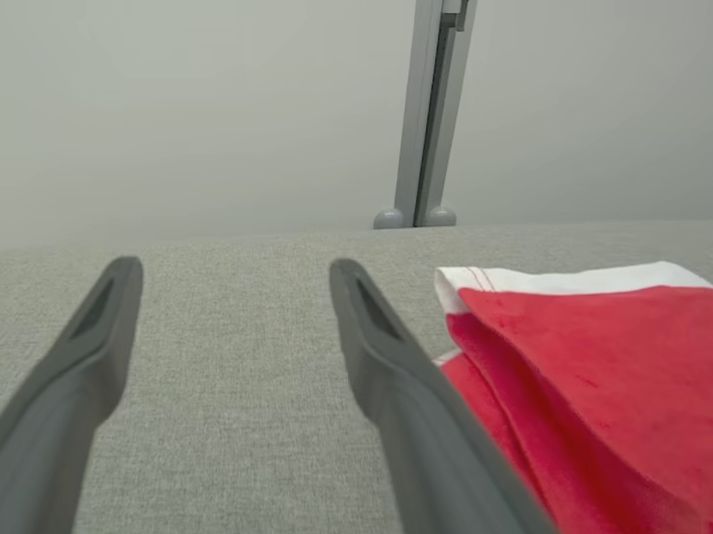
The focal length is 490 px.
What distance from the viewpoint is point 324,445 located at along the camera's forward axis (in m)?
0.215

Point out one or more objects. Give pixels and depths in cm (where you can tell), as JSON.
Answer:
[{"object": "garment", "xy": [663, 392]}, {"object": "grey post", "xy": [437, 92], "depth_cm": 63.3}]

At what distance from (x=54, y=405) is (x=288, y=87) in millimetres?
569

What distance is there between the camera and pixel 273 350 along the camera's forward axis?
0.262m

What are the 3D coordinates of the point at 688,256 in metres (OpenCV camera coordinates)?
(0.217, -0.008, 0.372)

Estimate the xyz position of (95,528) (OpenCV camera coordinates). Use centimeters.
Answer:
(-9.7, 10.0, 17.3)

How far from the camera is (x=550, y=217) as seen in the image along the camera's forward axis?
73.9 centimetres

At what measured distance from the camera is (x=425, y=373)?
80mm

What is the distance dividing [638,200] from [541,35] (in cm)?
27.9

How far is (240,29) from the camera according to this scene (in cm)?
53.2

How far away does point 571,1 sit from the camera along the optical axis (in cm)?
58.2

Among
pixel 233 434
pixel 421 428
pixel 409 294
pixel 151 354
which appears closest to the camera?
pixel 421 428

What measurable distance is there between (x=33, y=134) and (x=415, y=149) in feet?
1.626

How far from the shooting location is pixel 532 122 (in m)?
0.658

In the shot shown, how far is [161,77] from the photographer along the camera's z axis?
1.787 feet

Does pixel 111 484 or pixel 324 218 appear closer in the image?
pixel 111 484

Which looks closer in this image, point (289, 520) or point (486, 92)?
point (289, 520)

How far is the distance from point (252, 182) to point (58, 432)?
0.601m
